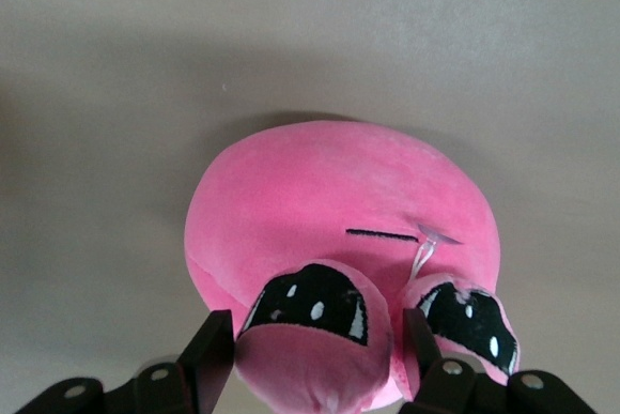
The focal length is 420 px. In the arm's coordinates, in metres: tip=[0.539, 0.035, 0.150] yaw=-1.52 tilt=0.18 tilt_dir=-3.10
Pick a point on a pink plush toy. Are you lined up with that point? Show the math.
Pink plush toy: pixel (326, 227)
Where the gripper would land: (317, 325)
Error right in the image ≈ 0.002 m
Error up in the image ≈ 0.019 m
Image right, in the arm's axes = (cos(yaw), sin(yaw)) = (cos(-1.52), sin(-1.52)) = (0.051, -0.999)
Image up, in the arm's axes = (-sin(yaw), cos(yaw)) = (0.999, 0.051)
Move = error right × image right + error up × image up = 0.002 × (0.051, -0.999) + 0.019 × (0.999, 0.051) = (0.019, -0.001) m
New position = tip + move = (0.539, 0.035) + (0.019, -0.001) = (0.558, 0.034) m
Distance to move = √(0.019² + (-0.001)²) = 0.019 m
Lined up (within 0.02 m)? 0.019 < 0.02, so yes
